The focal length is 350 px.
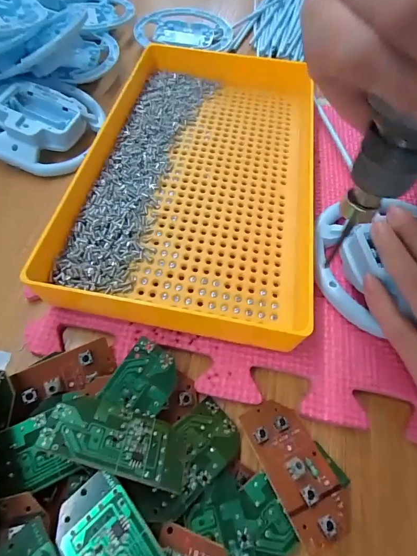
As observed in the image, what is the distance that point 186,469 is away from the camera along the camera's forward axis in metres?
0.167

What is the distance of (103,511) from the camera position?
0.473ft

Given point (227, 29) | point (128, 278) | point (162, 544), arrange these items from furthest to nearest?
point (227, 29), point (128, 278), point (162, 544)

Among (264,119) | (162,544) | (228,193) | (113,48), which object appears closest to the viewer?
(162,544)

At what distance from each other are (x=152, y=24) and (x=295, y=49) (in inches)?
6.34

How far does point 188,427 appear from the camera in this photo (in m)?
0.182

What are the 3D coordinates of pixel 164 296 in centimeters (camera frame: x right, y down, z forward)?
(-2.6, 1.0, 20.3)

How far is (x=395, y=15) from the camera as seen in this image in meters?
0.073

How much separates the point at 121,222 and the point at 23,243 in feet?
0.251

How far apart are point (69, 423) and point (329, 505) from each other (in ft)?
0.397

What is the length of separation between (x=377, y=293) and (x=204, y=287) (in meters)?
0.098

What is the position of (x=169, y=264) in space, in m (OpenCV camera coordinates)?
(-0.024, -0.009, 0.212)

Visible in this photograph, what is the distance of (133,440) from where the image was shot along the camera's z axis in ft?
0.522

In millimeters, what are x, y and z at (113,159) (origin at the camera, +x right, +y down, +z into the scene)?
(-69, -87, 240)

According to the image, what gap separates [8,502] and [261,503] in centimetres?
10.7

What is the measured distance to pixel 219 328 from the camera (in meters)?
0.197

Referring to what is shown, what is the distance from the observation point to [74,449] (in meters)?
0.146

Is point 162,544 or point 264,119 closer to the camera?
point 162,544

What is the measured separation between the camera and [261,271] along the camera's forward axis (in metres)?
0.214

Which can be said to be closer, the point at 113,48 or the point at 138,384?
the point at 138,384

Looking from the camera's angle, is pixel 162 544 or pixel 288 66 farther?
pixel 288 66

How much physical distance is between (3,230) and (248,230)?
0.561 ft

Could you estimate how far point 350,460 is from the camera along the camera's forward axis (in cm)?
19.1
